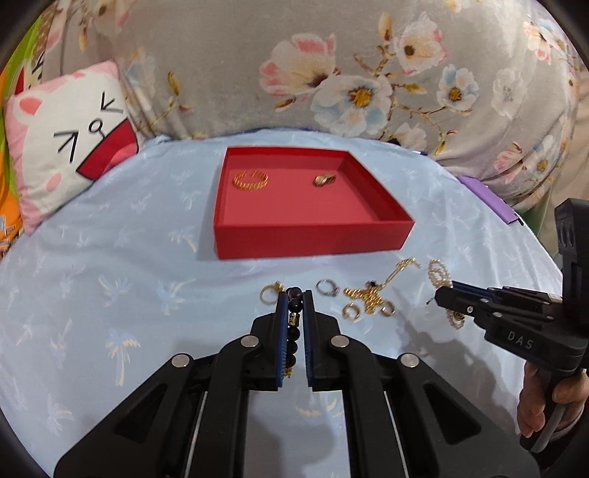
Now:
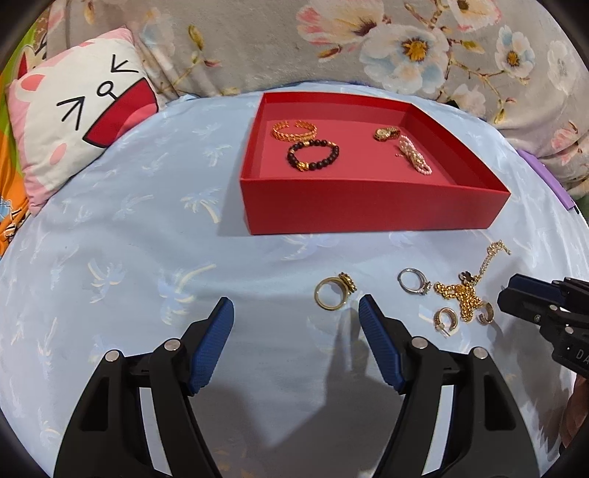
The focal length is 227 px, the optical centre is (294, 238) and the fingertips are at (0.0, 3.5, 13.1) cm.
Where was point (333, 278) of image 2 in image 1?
[271, 285]
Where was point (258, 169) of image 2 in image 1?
[223, 215]
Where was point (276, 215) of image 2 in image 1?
[235, 248]
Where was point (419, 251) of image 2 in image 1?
[334, 268]
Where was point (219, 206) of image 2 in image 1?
[196, 240]
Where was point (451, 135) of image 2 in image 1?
[375, 180]
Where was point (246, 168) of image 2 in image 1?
[216, 216]
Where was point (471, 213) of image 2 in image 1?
[384, 239]
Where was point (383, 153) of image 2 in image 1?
[319, 198]
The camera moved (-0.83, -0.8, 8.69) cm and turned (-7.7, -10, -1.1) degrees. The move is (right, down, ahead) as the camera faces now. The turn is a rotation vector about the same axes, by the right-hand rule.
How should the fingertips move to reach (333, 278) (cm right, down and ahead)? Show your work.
Match in image 1: (271, 285)
Lens distortion: small
Without the rotation = (271, 285) rotated by (7.7, 10, 1.1) degrees = (310, 254)
Disparity in y = 254 − 278 = -24 px
Pixels from centre = 254 − 238 = 16 px
Depth = (focal length × move down − pixels from centre × move ahead) / disparity = (227 × (-0.8) − 16 × 8.69) / (-24) = (-181.6 − 139.04) / (-24) = -320.64 / (-24) = 13.4 cm
Right of the camera = (x − centre x) × depth / focal length = (333 − 294) × 13.4 / 227 = 2.3 cm
Down from the camera = (y − centre y) × depth / focal length = (278 − 238) × 13.4 / 227 = 2.4 cm
Offset = (right, down, depth) − fingertips = (2.3, 2.4, 13.4) − (0.0, 3.5, 13.1) = (2.3, -1.1, 0.3) cm
Between the fingers? maybe
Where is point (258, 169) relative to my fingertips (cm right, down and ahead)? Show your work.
Match in image 1: (223, 215)
Lens distortion: too large to triangulate
Depth by eye ≈ 20.4 cm
Right of the camera ≈ -3.4 cm
Down from the camera ≈ -6.5 cm
Offset = (right, down, depth) − fingertips = (-3.4, -6.5, 20.4) − (0.0, 3.5, 13.1) = (-3.4, -10.0, 7.3) cm
Between the fingers? no
